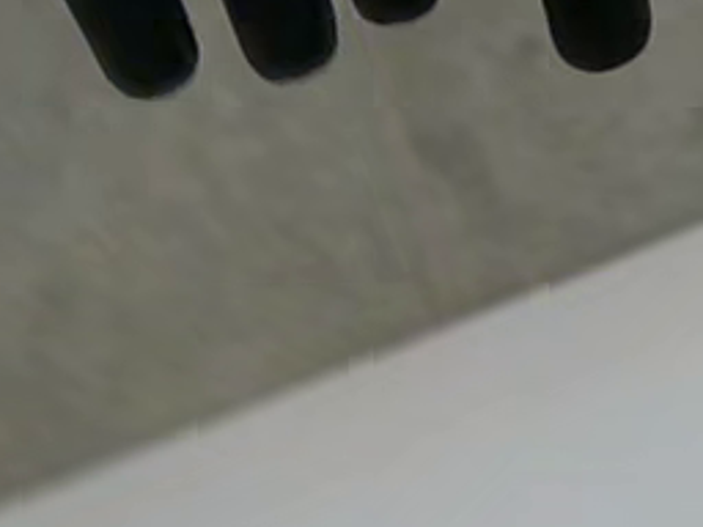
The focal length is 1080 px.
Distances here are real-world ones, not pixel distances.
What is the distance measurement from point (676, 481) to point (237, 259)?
1.022ft

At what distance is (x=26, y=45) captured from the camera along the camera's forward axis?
1.963 feet

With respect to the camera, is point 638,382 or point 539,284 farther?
point 539,284

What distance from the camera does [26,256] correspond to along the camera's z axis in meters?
0.616

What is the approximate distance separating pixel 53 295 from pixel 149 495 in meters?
0.124

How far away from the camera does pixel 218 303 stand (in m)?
0.645

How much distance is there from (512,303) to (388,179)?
0.373 feet

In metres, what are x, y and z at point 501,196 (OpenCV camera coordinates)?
(0.095, -0.043, 0.678)

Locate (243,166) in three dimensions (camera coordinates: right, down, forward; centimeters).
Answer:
(-5.9, -5.6, 63.6)

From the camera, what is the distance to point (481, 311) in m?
0.687

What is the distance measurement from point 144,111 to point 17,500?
0.226 meters

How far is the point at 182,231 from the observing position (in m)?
0.634

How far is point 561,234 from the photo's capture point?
692 mm

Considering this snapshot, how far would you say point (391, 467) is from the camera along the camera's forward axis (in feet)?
1.688

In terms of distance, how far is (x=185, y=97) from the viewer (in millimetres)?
622

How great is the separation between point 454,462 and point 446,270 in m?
0.199

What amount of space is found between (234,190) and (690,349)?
27.3 cm

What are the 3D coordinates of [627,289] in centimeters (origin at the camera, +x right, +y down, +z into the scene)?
(16.8, 1.6, 64.2)

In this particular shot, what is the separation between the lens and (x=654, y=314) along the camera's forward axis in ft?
1.949
